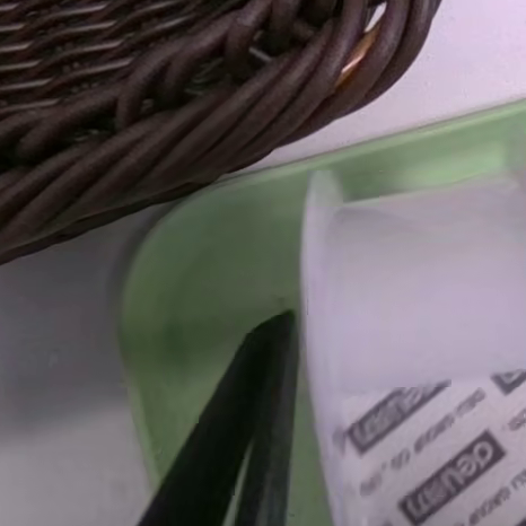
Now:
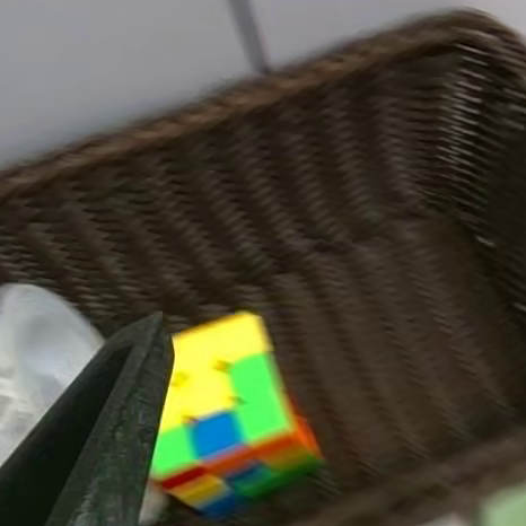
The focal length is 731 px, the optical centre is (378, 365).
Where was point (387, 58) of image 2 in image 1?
out of view
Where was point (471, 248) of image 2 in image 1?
out of view
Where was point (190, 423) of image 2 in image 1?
out of view
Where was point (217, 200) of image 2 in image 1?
out of view
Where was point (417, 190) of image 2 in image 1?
out of view
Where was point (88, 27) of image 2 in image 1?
out of view
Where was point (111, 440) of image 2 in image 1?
on the gripper
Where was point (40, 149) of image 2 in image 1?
out of view
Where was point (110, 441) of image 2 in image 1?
on the gripper
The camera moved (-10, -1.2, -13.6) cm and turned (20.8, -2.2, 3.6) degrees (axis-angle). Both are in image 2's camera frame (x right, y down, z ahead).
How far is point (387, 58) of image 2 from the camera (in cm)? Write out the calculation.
Same point in image 1: out of view, so can't triangulate
Estimated depth ≈ 30.5 cm
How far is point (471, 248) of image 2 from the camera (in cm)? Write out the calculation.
Same point in image 1: out of view, so can't triangulate
Estimated depth ≈ 37.2 cm
